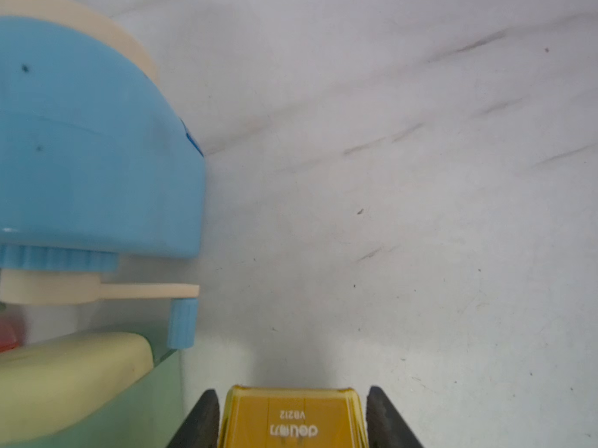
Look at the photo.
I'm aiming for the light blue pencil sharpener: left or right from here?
Left.
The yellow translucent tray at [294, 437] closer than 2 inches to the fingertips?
Yes.
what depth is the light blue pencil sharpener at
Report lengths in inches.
2.8 inches.
